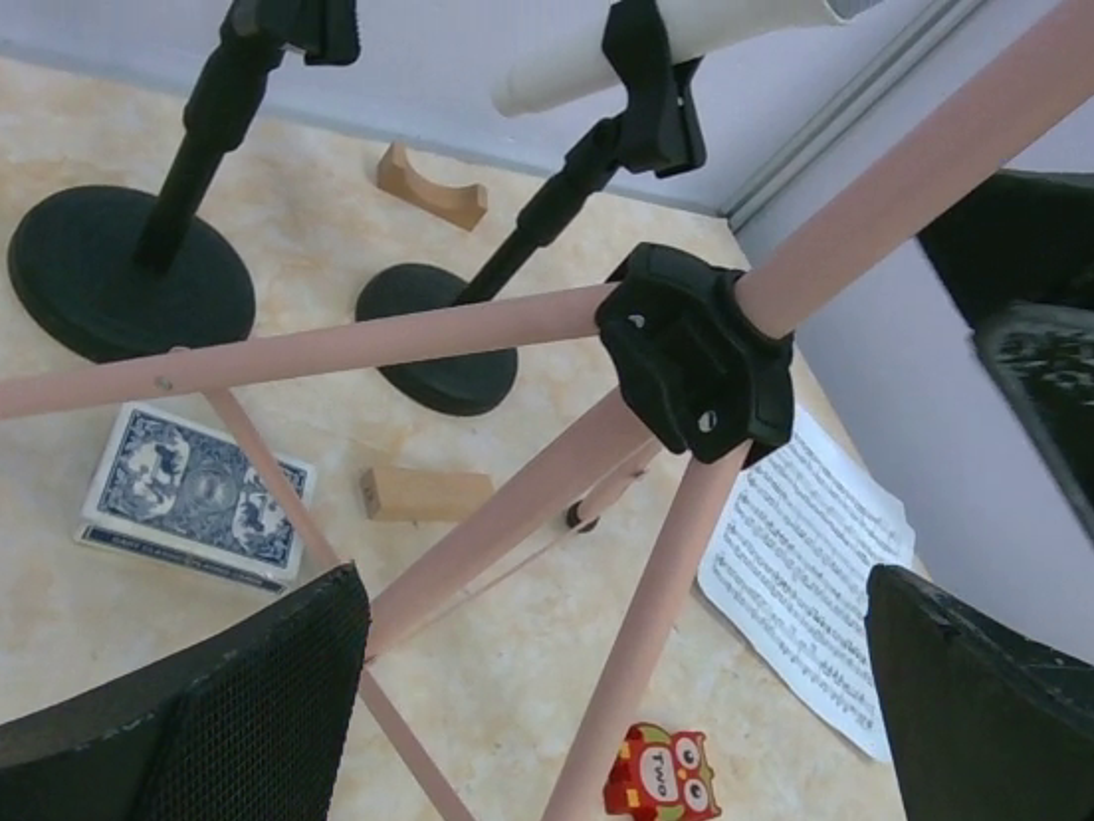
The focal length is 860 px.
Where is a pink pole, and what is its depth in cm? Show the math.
Pixel: (989, 98)
Edge pixels: (939, 108), (990, 173)
Span in pixels = √((990 - 939)² + (173 - 108)²) = 83 px
Actual span ≈ 1.8 cm
Distance = focal length × actual span / span in pixels = 860 × 1.8 / 83 = 18.7 cm
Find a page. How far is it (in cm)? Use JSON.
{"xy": [809, 524], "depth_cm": 73.0}
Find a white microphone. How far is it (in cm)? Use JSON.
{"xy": [557, 74], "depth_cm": 43.8}
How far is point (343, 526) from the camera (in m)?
0.437
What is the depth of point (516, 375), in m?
0.568
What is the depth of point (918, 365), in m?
0.880
